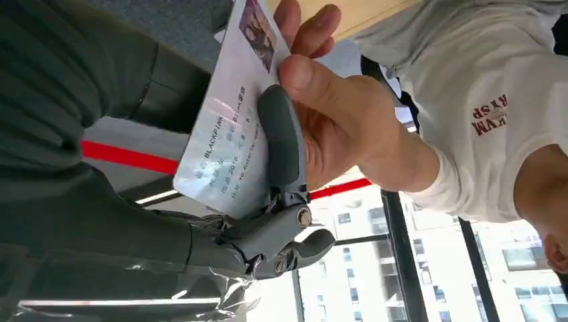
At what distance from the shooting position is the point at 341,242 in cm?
327.4

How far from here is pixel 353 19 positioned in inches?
19.39

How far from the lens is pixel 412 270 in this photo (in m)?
2.826

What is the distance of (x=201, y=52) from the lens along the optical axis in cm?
161.5

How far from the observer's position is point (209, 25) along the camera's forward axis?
143.4cm
